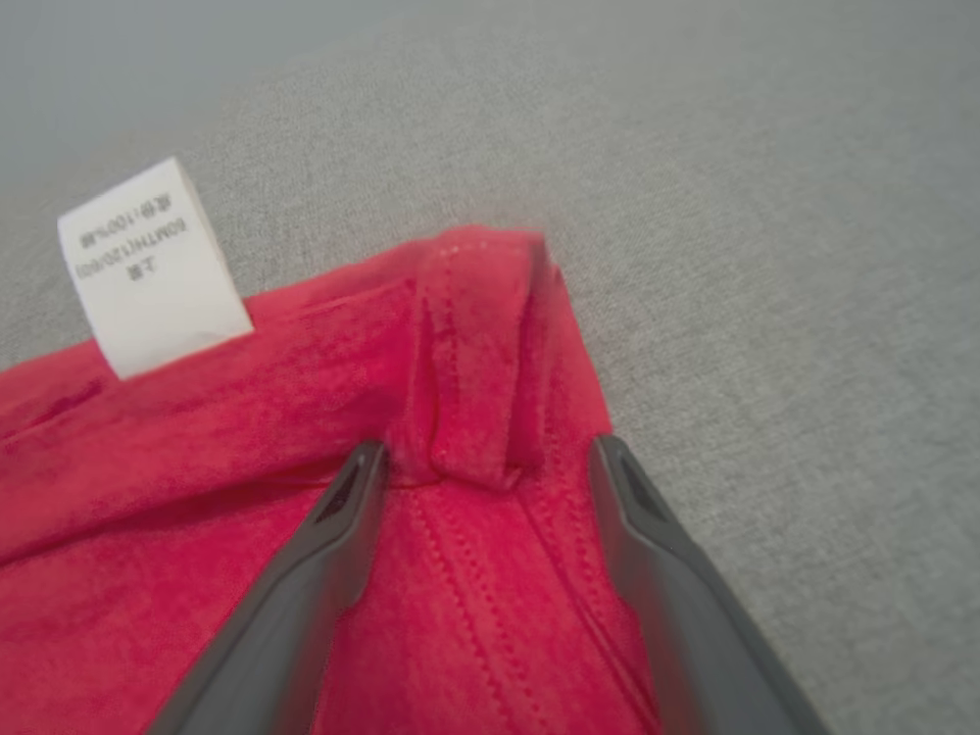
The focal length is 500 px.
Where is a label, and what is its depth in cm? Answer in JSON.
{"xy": [143, 256], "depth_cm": 9.2}
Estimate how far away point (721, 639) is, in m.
0.061
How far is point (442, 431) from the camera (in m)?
0.094
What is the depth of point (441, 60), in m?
0.212
